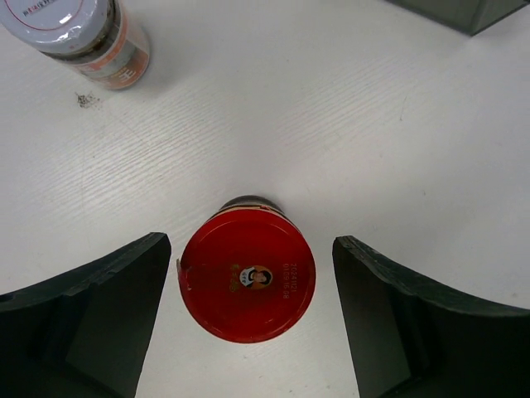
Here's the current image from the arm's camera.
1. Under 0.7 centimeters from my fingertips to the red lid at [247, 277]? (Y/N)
N
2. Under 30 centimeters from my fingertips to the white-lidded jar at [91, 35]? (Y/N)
Y
